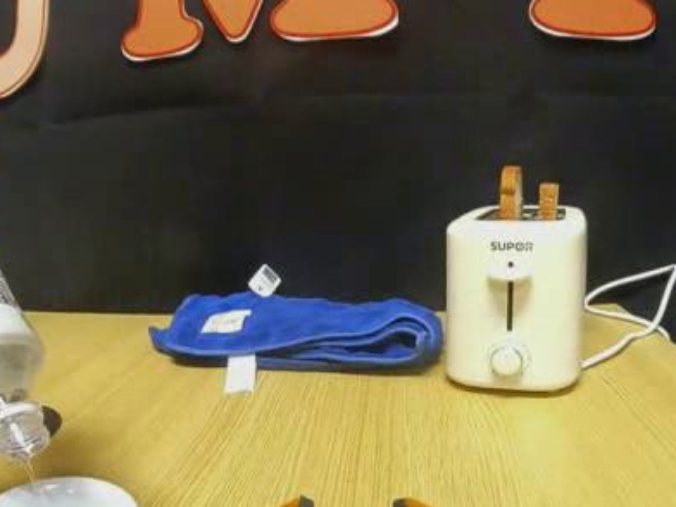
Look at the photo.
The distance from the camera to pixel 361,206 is 26.7 inches.
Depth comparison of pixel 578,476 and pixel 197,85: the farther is pixel 197,85.
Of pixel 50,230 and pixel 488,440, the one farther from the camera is pixel 50,230.
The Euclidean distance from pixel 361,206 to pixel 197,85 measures 11.1 inches.
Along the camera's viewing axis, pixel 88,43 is 27.3 inches out.
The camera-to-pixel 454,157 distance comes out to 24.9 inches.
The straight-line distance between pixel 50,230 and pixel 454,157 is 24.3 inches.
